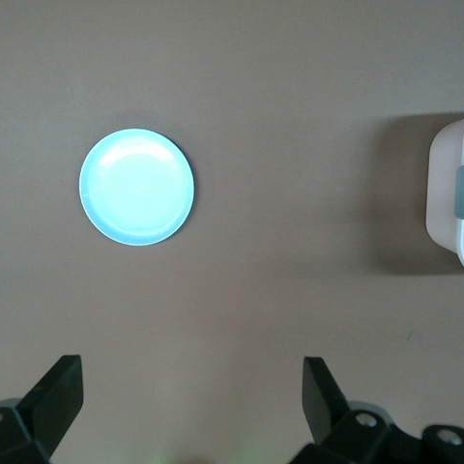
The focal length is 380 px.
Prompt: What's the distance to the blue plate @ (136, 178) from the camera position? I need it in inches.
Response: ~23.7in

Prompt: width of the blue plate @ (136, 178)? I need it in inches.
Response: ~7.2in

